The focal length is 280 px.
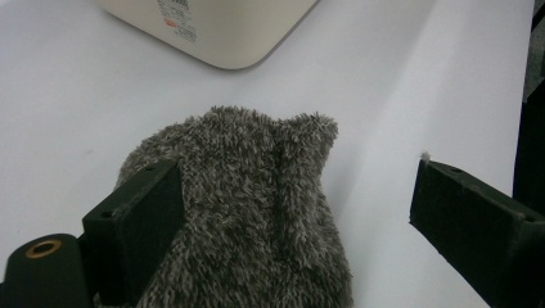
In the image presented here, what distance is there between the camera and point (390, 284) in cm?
15.4

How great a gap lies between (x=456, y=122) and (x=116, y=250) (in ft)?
0.744

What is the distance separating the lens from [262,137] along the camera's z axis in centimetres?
15.2

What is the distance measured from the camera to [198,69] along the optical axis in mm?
218

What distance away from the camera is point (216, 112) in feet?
0.538

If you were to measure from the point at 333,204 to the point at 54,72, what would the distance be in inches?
9.05

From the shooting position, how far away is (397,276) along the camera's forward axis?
156mm

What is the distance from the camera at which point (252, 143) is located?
0.148 meters

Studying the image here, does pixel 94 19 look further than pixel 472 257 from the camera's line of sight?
Yes

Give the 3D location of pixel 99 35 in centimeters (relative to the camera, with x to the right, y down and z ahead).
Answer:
(-14.5, -10.0, 23.2)

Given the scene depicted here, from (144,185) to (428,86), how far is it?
0.729ft

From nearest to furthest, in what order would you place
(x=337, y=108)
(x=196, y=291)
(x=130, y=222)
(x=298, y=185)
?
(x=130, y=222) < (x=196, y=291) < (x=298, y=185) < (x=337, y=108)

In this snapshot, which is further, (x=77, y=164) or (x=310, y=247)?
(x=77, y=164)

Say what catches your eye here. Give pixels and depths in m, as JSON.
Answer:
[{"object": "cloth", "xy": [257, 193], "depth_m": 0.144}]

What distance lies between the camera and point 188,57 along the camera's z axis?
0.224 meters

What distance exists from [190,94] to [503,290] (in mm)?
199

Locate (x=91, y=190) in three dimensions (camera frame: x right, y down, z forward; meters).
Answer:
(-0.112, 0.023, 0.172)

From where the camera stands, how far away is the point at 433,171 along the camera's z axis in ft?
0.270
